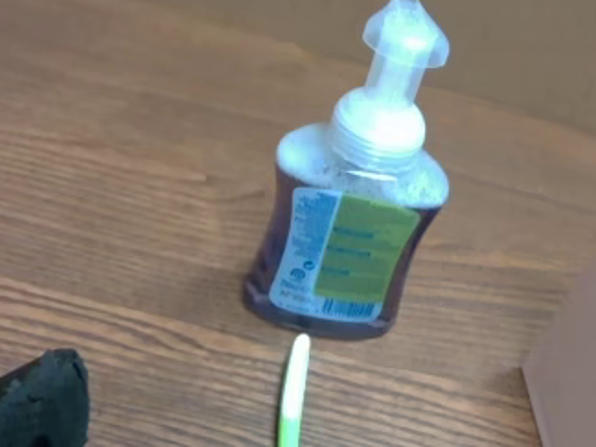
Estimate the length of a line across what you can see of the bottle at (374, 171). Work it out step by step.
Actual size ≈ 7.8 cm
Edge pixels: (285, 134), (444, 201)
Size in the image = √((444 − 285)² + (201 − 134)²) = 173 px
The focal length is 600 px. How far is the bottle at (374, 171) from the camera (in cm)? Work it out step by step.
Depth = focal length × actual size / size in the image = 600 × 7.8 / 173 = 27.1 cm
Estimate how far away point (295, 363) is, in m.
0.282
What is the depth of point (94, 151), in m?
0.379
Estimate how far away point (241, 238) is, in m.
0.352
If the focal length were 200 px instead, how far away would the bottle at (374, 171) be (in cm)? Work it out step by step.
Depth = focal length × actual size / size in the image = 200 × 7.8 / 173 = 9.0 cm
